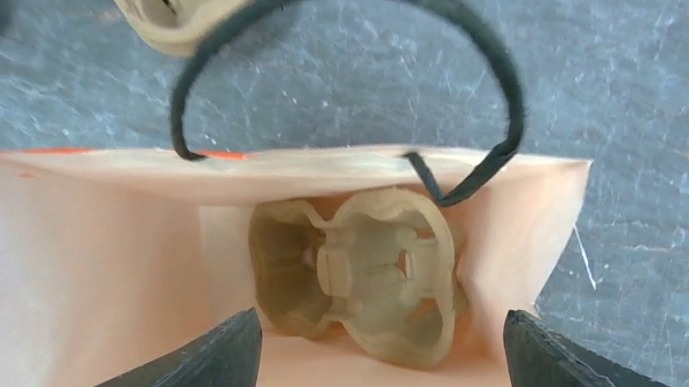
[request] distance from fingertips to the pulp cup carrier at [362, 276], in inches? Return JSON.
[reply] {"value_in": 7.2}
